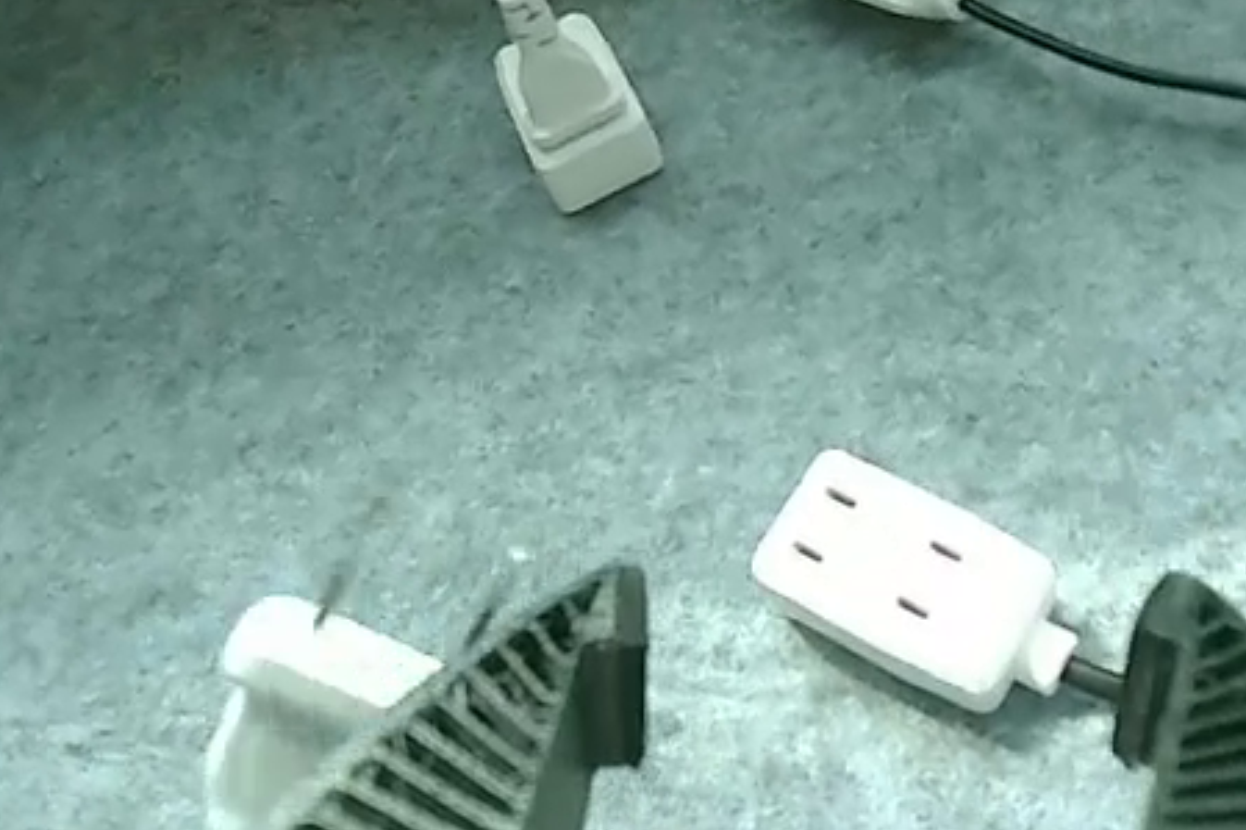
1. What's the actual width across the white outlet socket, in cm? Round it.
3
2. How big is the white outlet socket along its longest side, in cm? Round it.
6
